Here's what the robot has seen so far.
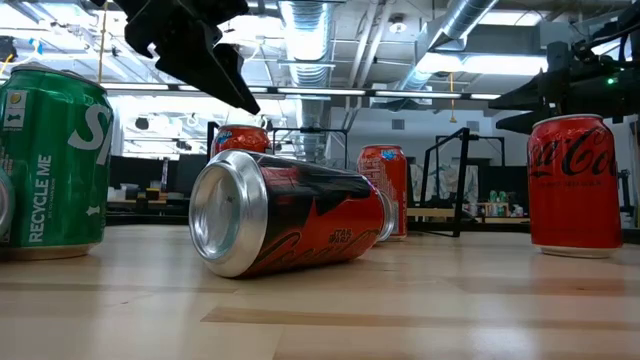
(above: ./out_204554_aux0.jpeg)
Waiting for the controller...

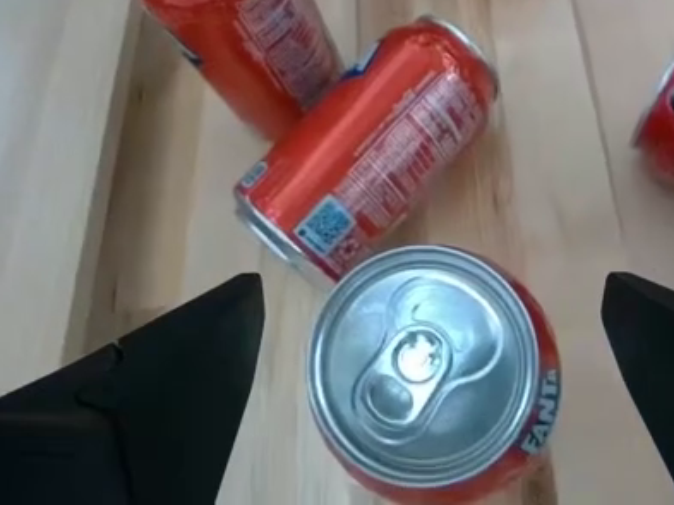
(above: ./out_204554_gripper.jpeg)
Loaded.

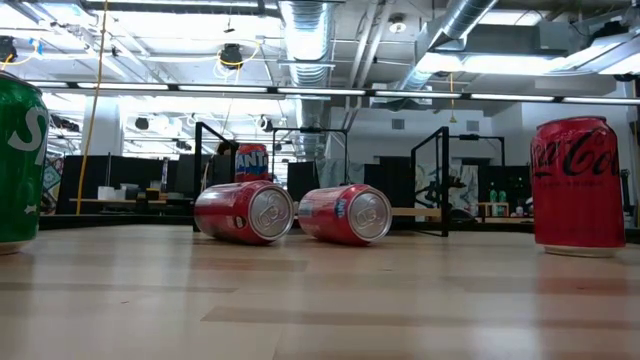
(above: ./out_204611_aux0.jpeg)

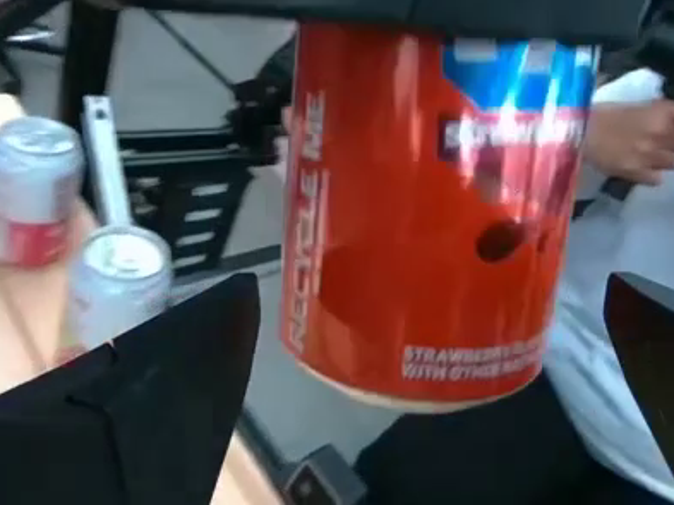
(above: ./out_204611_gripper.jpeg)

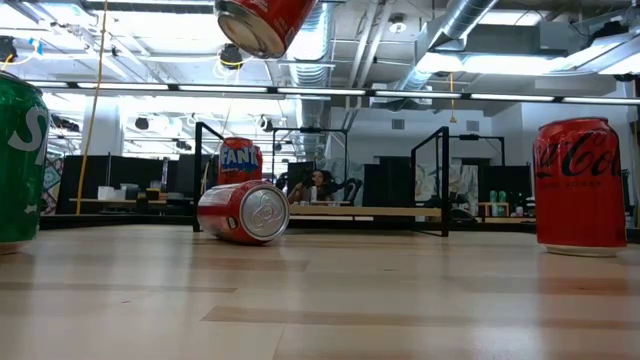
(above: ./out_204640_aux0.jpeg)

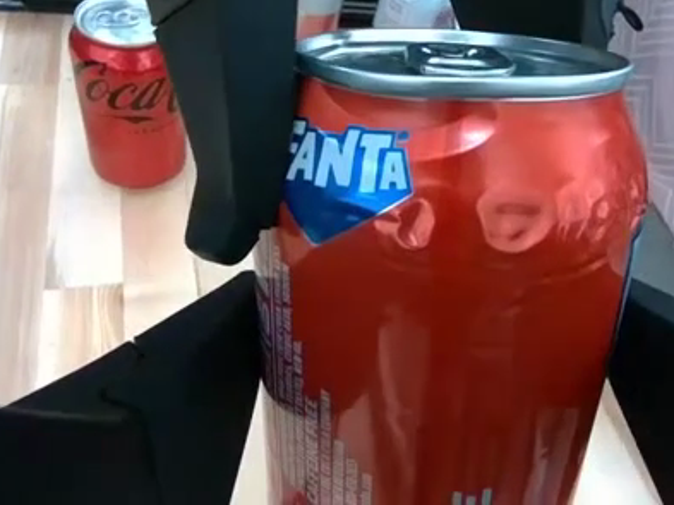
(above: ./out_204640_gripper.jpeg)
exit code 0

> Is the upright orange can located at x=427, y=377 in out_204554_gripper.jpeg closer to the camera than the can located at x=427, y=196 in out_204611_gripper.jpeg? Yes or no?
no
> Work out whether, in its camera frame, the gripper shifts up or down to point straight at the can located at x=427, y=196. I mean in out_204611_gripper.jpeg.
up
